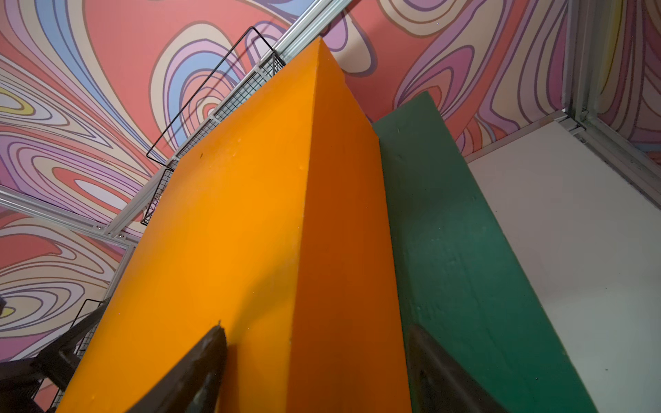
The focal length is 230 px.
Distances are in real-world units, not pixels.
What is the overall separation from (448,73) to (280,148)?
1.487 ft

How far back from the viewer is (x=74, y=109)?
0.487m

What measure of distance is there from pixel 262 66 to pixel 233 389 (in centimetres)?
41.9

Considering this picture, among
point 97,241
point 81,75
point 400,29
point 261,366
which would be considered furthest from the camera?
point 97,241

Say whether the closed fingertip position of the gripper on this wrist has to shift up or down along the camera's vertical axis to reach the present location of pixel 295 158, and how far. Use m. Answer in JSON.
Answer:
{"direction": "up", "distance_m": 0.077}

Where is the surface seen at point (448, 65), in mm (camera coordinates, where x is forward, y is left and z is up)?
(438, -243, 249)

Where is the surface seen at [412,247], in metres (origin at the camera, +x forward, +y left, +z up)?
(0.192, -0.076, -0.032)

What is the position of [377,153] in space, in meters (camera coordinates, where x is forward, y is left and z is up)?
(0.250, -0.061, 0.053)

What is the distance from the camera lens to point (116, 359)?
15.9cm

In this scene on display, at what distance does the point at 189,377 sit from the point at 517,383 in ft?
0.520

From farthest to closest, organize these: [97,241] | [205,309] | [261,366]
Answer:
[97,241] > [205,309] > [261,366]

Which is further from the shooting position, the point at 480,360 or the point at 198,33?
the point at 198,33

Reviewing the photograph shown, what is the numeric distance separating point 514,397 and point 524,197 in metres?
0.477

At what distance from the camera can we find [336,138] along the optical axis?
6.48 inches

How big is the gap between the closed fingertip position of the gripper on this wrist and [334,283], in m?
0.025

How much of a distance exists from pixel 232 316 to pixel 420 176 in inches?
7.41

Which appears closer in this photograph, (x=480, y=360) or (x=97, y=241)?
(x=480, y=360)

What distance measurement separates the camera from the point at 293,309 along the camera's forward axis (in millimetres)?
88

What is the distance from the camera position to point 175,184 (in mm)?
267

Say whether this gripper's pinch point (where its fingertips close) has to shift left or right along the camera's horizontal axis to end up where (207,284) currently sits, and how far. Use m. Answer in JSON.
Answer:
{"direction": "left", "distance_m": 0.065}

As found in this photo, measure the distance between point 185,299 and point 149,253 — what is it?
0.111m

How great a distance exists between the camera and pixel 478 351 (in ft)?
0.453

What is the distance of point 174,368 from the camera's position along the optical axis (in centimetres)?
7.2

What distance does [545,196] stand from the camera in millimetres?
446

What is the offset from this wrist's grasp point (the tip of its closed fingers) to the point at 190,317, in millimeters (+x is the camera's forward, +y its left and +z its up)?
(30, 71, -5)

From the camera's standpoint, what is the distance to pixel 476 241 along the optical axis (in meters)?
0.165

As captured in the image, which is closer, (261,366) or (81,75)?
(261,366)
